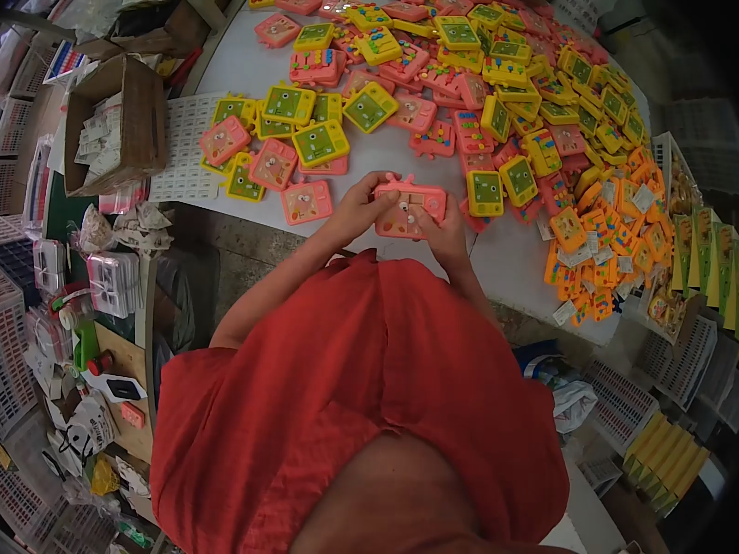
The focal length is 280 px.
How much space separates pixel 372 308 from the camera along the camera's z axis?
0.268 m

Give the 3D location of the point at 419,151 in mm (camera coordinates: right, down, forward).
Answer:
(118, -283, 594)

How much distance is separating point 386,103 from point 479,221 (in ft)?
1.112

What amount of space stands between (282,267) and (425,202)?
22.0cm

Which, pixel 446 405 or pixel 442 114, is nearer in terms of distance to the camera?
pixel 446 405

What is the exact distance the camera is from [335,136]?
528mm

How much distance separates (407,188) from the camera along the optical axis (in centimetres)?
39.0

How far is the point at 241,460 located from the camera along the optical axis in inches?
5.79

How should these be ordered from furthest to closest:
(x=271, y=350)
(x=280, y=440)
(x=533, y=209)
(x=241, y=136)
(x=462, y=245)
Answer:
(x=533, y=209) > (x=241, y=136) > (x=462, y=245) > (x=271, y=350) > (x=280, y=440)

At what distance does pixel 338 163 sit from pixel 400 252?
0.240 metres

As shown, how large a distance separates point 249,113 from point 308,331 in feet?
1.817

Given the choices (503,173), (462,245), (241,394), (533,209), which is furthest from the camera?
(533,209)

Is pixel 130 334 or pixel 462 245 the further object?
pixel 130 334

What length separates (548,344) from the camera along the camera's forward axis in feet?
4.751

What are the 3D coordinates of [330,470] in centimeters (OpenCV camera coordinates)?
(-2.1, 11.8, 14.2)

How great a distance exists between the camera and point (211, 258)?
129.6 centimetres

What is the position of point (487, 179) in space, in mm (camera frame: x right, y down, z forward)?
(271, -220, 575)

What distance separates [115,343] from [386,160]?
3.247 ft

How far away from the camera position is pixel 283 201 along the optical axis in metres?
0.582

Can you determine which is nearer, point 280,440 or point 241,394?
point 280,440

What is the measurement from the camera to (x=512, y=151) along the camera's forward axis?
57.4 cm

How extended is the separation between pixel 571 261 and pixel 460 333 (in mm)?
584

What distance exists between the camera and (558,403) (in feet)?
3.459
